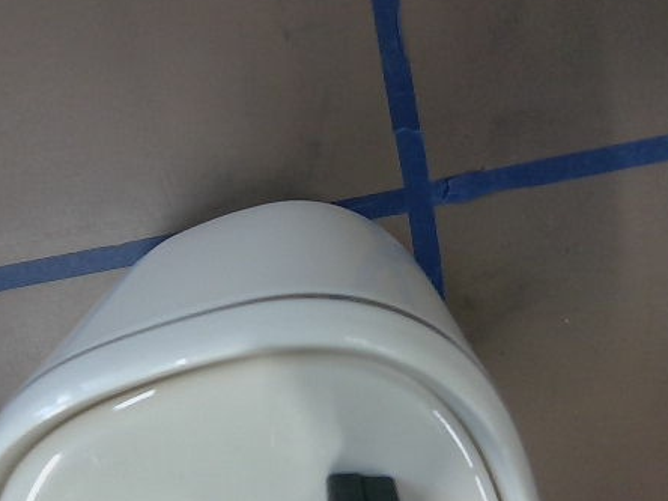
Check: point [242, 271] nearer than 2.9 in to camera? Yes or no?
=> No.
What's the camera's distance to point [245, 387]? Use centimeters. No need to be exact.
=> Point [245, 387] sits about 14 cm away.
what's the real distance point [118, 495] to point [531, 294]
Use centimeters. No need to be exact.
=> Best guess: 19 cm.
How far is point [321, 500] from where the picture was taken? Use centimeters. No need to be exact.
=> That's 15 cm.
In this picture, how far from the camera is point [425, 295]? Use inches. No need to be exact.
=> 8 in from the camera.
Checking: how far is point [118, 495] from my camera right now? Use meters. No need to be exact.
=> The depth is 0.14 m.
